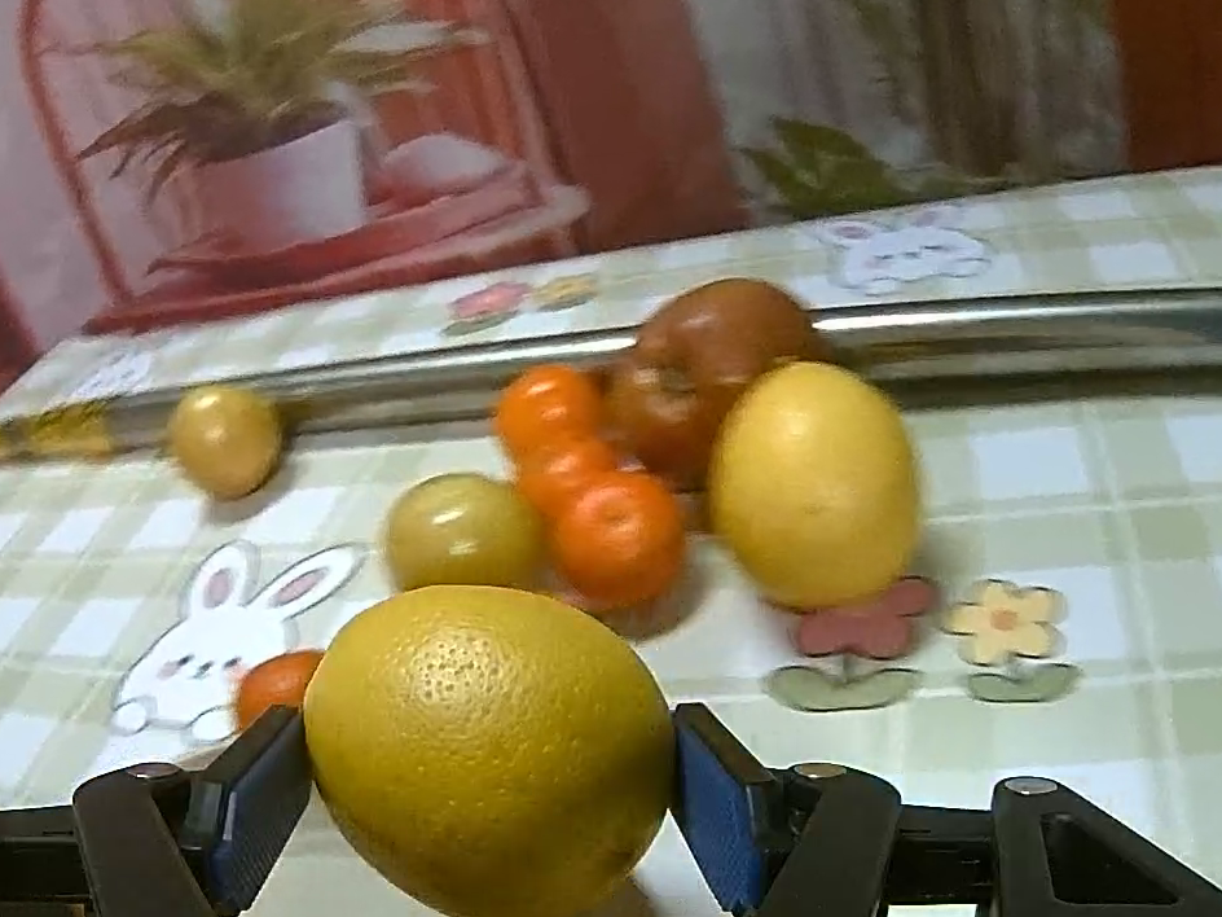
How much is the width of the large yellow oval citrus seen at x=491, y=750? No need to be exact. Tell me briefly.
Around 5cm across.
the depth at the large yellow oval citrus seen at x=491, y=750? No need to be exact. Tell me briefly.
Estimated at 12cm.
